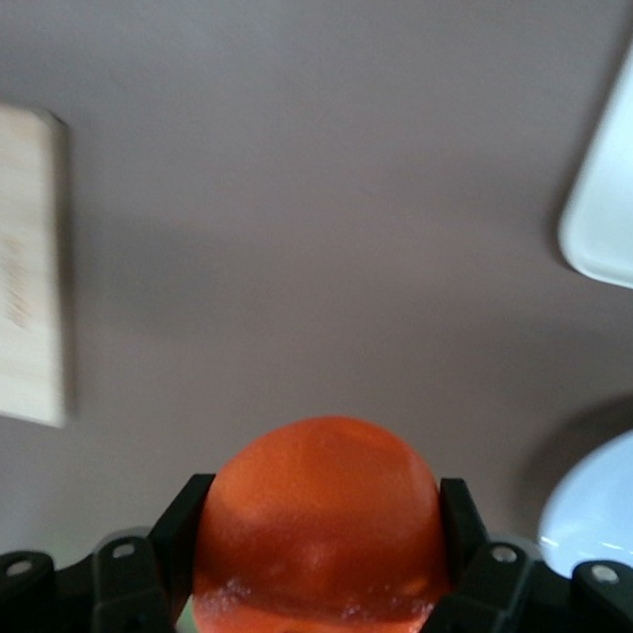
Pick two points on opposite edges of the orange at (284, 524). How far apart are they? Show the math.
Actual span ~ 6.6 cm
Opposite edges: (199, 524), (441, 524)
Apparent span = 441 - 199 = 242 px
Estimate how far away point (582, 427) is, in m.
0.40
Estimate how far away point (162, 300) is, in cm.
37.3
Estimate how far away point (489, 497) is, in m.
0.43
